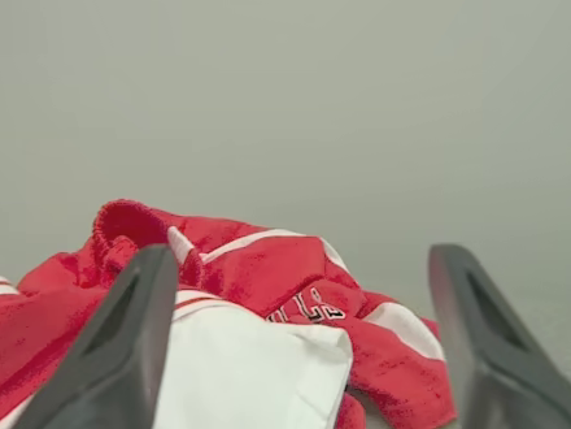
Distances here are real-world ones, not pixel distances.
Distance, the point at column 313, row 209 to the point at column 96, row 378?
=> 73.5 cm
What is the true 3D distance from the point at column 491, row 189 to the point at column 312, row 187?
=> 21.8 cm
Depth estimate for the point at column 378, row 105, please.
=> 74.4 cm
